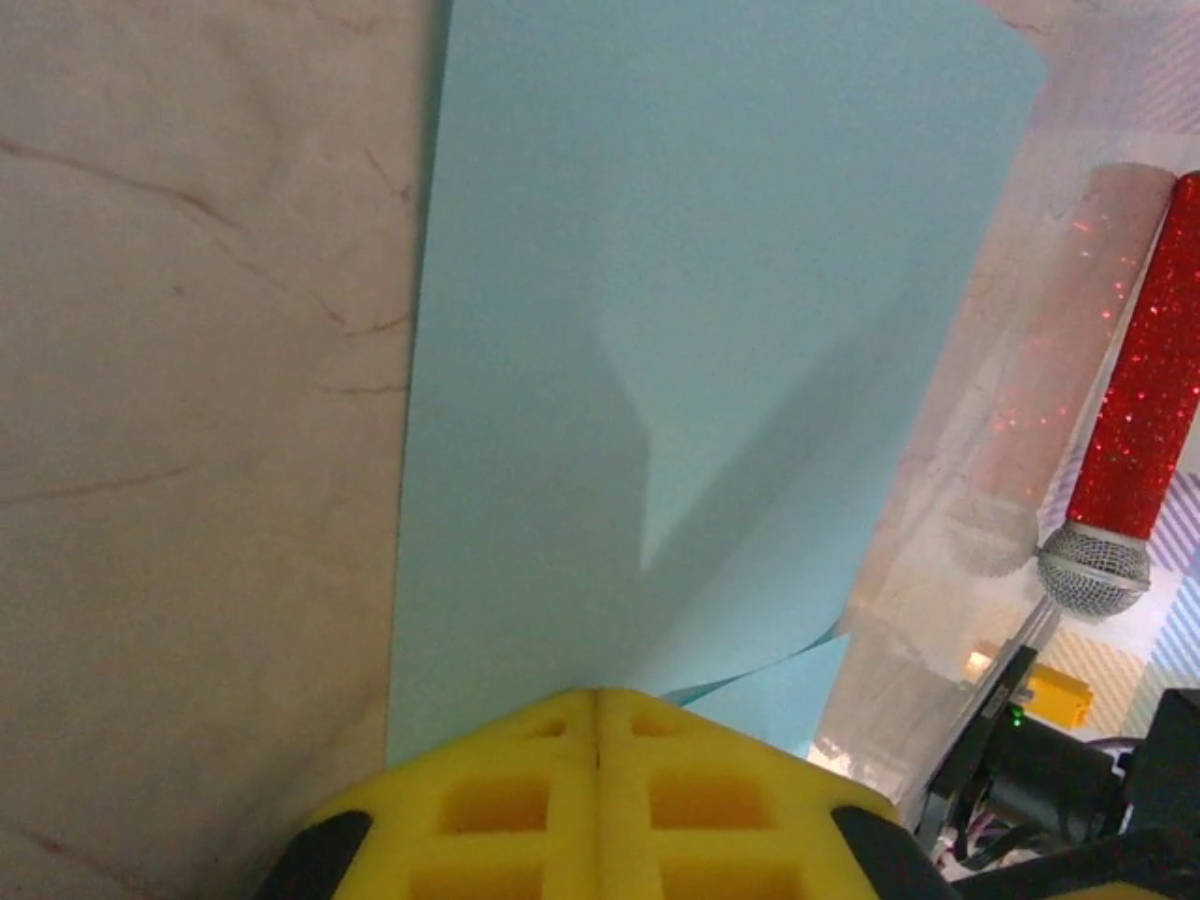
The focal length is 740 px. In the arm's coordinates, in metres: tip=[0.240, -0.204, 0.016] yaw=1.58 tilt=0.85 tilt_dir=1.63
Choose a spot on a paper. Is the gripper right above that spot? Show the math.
Paper: at (657, 282)
Spot straight below the gripper: (576, 718)
Gap right in the image: about 0.011 m
Gap up in the image: about 0.055 m
Image right, in the arm's axes = (cos(yaw), sin(yaw)) = (cos(1.58), sin(1.58)) = (-0.009, 1.000)
Image up, in the arm's axes = (-sin(yaw), cos(yaw)) = (-1.000, -0.009)
Move = gap right * image right + gap up * image up = 0.011 * (-0.009, 1.000) + 0.055 * (-1.000, -0.009) = (-0.055, 0.011) m
New position = tip + move = (0.240, -0.204) + (-0.055, 0.011) = (0.185, -0.193) m
Distance to move = sqrt((-0.055)^2 + 0.011^2) = 0.056 m
Lined up (within 0.02 m)? 0.056 >= 0.02, so no
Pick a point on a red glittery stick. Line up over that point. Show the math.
Red glittery stick: at (1135, 432)
Spot straight below the gripper: (576, 718)
Gap right in the image: about 0.393 m
Gap up in the image: about -0.075 m (as if seen from straight overhead; perspective puts the point's pixel above the landing spot)
Image right, in the arm's axes = (cos(yaw), sin(yaw)) = (cos(1.58), sin(1.58)) = (-0.009, 1.000)
Image up, in the arm's axes = (-sin(yaw), cos(yaw)) = (-1.000, -0.009)
Move = gap right * image right + gap up * image up = 0.393 * (-0.009, 1.000) + (-0.075) * (-1.000, -0.009) = (0.071, 0.394) m
New position = tip + move = (0.240, -0.204) + (0.071, 0.394) = (0.311, 0.190) m
Distance to move = sqrt(0.071^2 + 0.394^2) = 0.400 m
Lined up before moving (within 0.02 m)? 0.400 >= 0.02, so no
